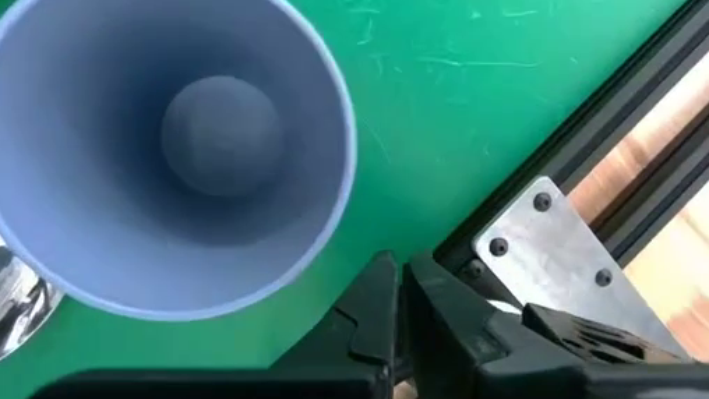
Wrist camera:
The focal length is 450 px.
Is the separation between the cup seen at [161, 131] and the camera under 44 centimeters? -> Yes
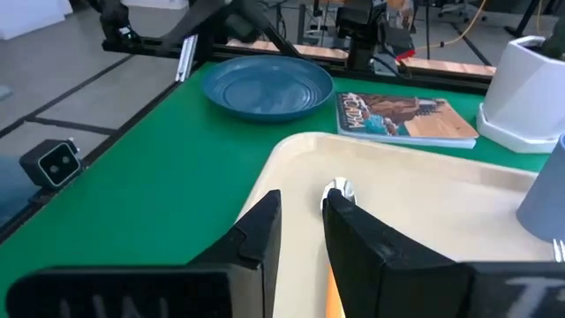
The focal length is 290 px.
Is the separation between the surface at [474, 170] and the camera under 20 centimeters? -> No
